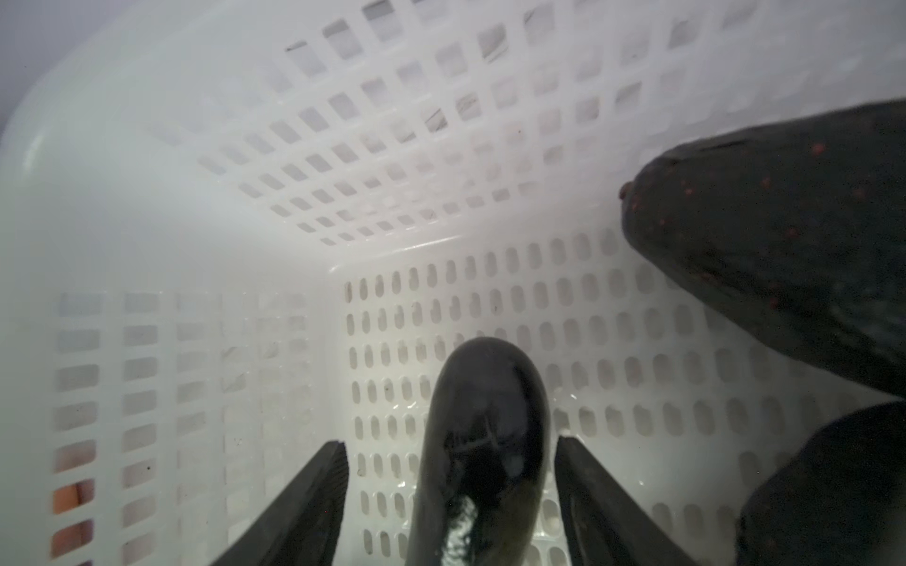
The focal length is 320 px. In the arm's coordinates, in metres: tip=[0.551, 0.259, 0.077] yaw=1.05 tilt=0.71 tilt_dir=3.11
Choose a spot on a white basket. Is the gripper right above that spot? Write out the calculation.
White basket: pixel (306, 191)
Going straight down, the gripper lands at: (458, 440)
Gap right in the image ≈ -0.055 m
Gap up in the image ≈ 0.084 m
Image right, in the arm's axes = (cos(yaw), sin(yaw)) = (cos(1.05), sin(1.05)) = (0.498, 0.867)
Image up, in the arm's axes = (-sin(yaw), cos(yaw)) = (-0.867, 0.498)
Move = gap right × image right + gap up × image up = -0.055 × (0.498, 0.867) + 0.084 × (-0.867, 0.498) = (-0.100, -0.006) m
New position = tip + move = (0.551, 0.259) + (-0.100, -0.006) = (0.451, 0.253) m
Distance to move = √((-0.100)² + (-0.006)²) = 0.100 m
Lined up (within 0.02 m)? 0.100 ≥ 0.02, so no
